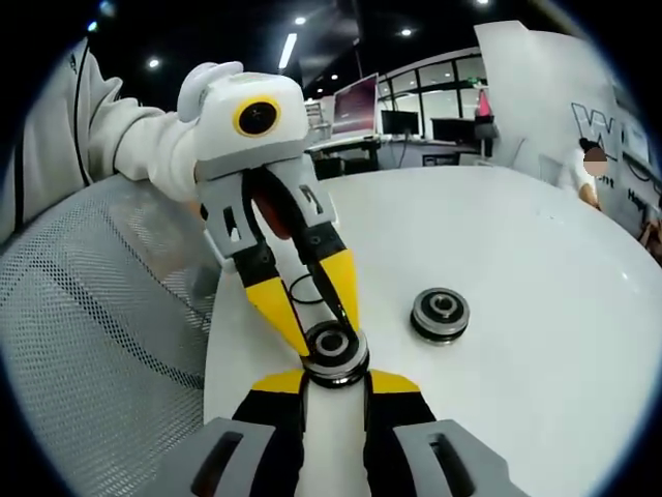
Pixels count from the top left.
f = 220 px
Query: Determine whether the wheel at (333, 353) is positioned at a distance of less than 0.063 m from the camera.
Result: no
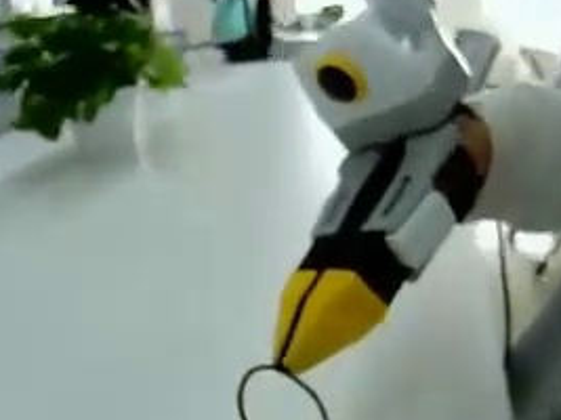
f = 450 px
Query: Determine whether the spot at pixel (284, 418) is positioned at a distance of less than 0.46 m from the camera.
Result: yes
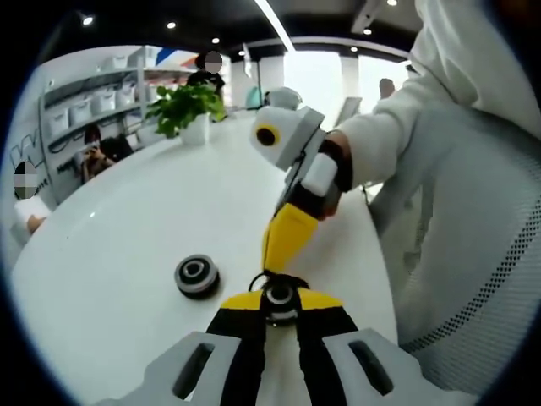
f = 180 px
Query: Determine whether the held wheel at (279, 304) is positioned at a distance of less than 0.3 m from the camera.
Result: yes
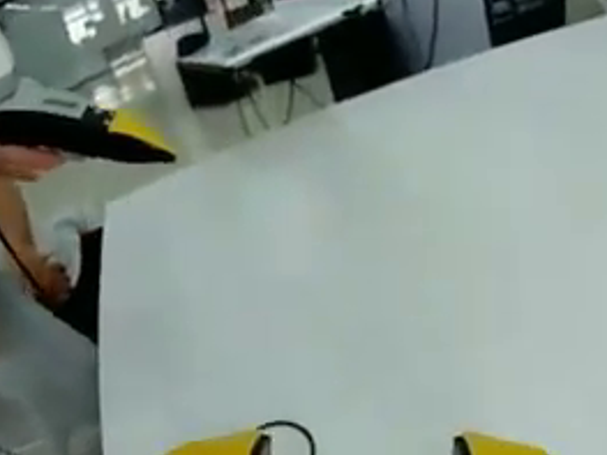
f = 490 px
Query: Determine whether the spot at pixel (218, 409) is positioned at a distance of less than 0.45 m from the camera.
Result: yes
